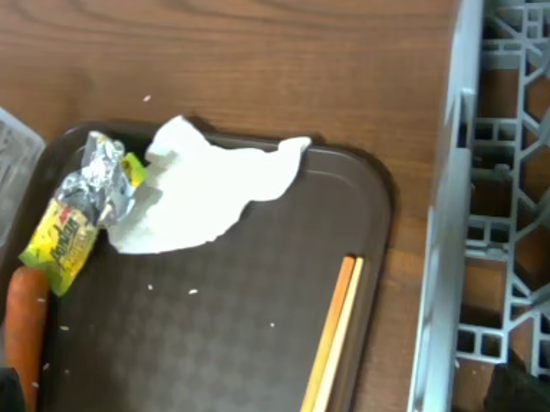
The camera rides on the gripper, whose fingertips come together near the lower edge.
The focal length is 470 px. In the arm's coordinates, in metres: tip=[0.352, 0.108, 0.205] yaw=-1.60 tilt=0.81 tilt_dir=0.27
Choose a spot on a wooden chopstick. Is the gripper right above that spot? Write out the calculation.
Wooden chopstick: at (348, 261)
Spot straight below the gripper: (363, 399)
Gap right in the image ≈ -0.004 m
Gap up in the image ≈ 0.087 m
Image right, in the arm's axes = (cos(yaw), sin(yaw)) = (cos(-1.60), sin(-1.60)) = (-0.029, -1.000)
Image up, in the arm's axes = (-sin(yaw), cos(yaw)) = (1.000, -0.029)
Move = gap right × image right + gap up × image up = -0.004 × (-0.029, -1.000) + 0.087 × (1.000, -0.029) = (0.087, 0.001) m
New position = tip + move = (0.352, 0.108) + (0.087, 0.001) = (0.439, 0.109) m
Distance to move = √(0.087² + 0.001²) = 0.087 m
Lined up (within 0.02 m)? 0.087 ≥ 0.02, so no
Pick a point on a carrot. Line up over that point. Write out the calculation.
Carrot: at (26, 300)
Spot straight below the gripper: (363, 399)
Gap right in the image ≈ -0.242 m
Gap up in the image ≈ 0.069 m
Image right, in the arm's axes = (cos(yaw), sin(yaw)) = (cos(-1.60), sin(-1.60)) = (-0.029, -1.000)
Image up, in the arm's axes = (-sin(yaw), cos(yaw)) = (1.000, -0.029)
Move = gap right × image right + gap up × image up = -0.242 × (-0.029, -1.000) + 0.069 × (1.000, -0.029) = (0.076, 0.240) m
New position = tip + move = (0.352, 0.108) + (0.076, 0.240) = (0.428, 0.348) m
Distance to move = √(0.076² + 0.240²) = 0.252 m
Lined up to begin with (within 0.02 m)? 0.252 ≥ 0.02, so no
